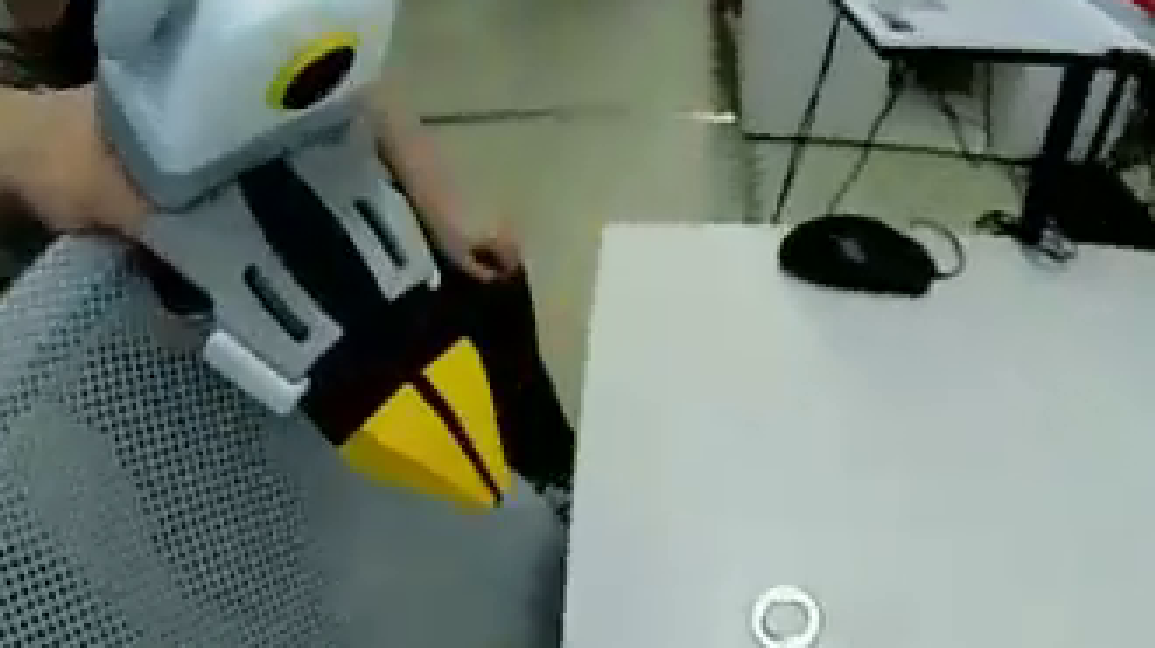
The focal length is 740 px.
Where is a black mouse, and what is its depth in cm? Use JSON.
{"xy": [845, 250], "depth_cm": 51.5}
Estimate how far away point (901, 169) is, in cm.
224.3
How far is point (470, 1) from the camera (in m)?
3.62
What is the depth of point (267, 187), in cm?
18.9
